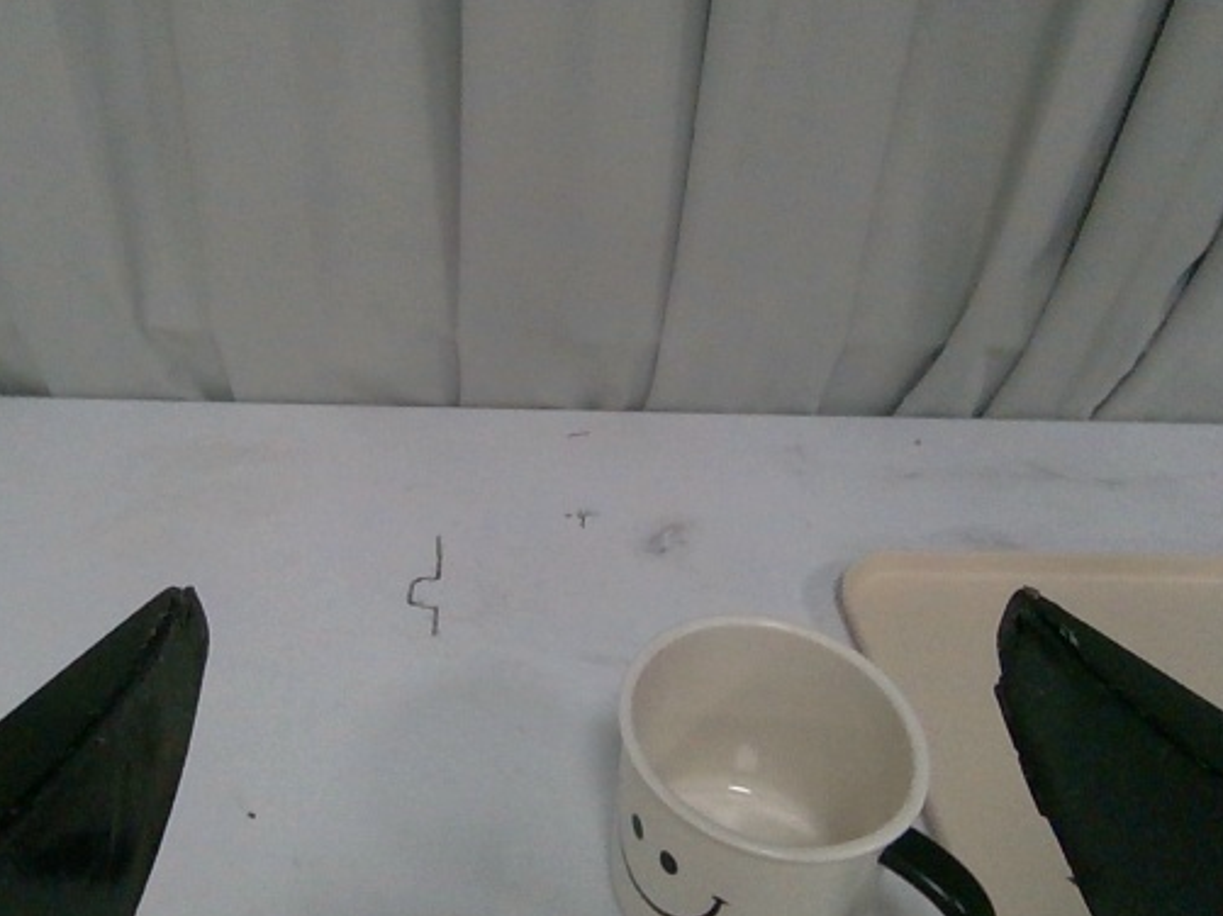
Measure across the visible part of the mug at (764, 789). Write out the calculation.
Real size: about 9.0 cm
Opposite edges: (617, 789), (924, 789)
Size in pixels = 924 - 617 = 307 px
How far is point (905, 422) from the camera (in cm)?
62.0
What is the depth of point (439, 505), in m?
0.537
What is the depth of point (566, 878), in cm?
35.0
